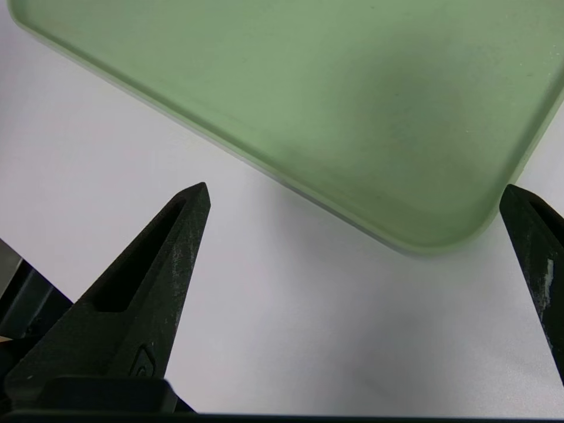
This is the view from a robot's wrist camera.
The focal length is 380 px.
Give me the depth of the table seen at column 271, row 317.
8.6 in
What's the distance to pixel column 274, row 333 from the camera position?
8.5 in
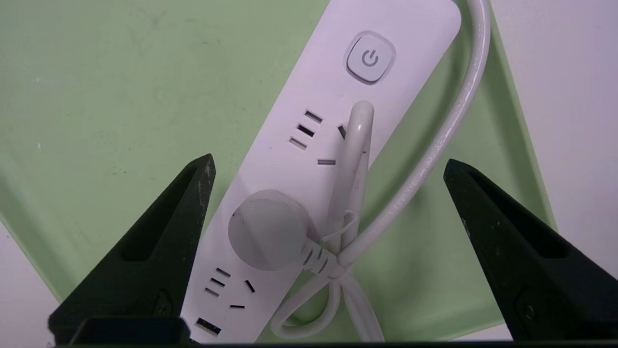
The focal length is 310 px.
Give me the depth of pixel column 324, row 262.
5.0 in
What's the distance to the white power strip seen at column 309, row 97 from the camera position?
4.9 in
